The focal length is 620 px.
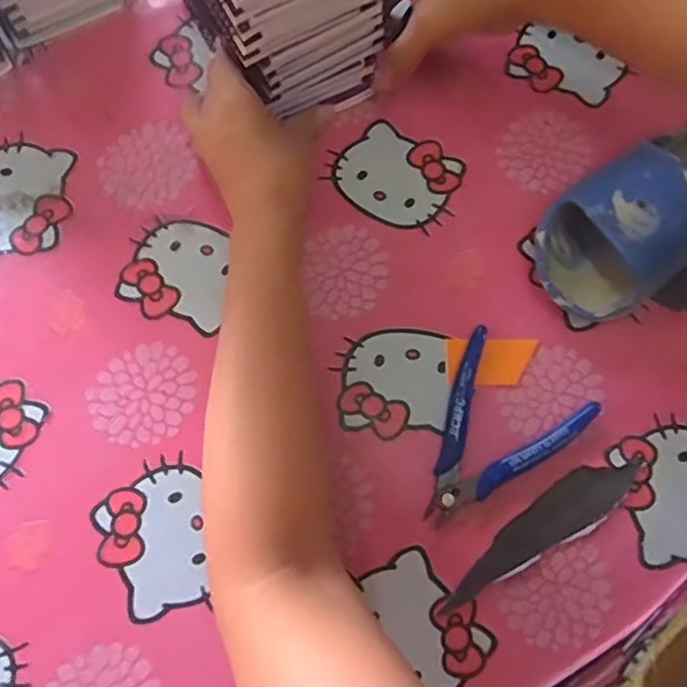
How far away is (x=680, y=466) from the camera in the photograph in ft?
1.25

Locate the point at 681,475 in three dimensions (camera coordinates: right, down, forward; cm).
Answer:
(20.8, 8.1, 37.9)

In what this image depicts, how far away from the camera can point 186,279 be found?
406mm

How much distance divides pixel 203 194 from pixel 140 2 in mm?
171

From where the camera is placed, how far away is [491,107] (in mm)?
448

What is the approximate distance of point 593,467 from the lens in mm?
379

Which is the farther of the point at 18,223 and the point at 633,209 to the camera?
the point at 18,223

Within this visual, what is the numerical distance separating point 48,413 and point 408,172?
0.932 feet

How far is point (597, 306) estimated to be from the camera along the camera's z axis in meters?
0.40

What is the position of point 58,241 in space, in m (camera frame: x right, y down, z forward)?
(-0.190, -0.068, 0.411)

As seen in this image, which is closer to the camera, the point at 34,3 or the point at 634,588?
the point at 634,588

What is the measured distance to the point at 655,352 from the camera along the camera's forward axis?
399 millimetres

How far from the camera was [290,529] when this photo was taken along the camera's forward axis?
0.29 m

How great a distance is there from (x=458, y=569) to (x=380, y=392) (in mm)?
114

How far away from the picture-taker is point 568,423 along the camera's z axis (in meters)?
0.37

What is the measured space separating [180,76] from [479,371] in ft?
0.98

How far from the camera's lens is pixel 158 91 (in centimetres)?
44.3

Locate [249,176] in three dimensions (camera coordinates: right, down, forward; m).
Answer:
(-0.054, -0.096, 0.355)

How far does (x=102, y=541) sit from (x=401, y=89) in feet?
1.19

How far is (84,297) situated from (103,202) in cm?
6.8

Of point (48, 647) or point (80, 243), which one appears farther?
point (80, 243)
